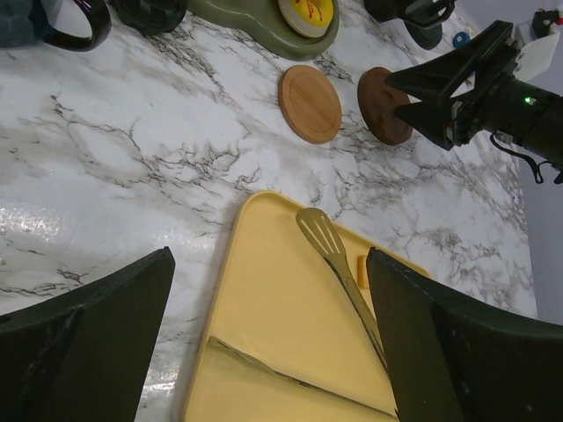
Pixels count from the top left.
Operator: Which way is the yellow doughnut at 310,17, left or right of the gripper jaws?
Robot: Hmm, right.
Operator: Looking at this frame, how far are the fingertips from the yellow tray at 282,309? [inches] Roughly is fine.
Robot: 7 inches.
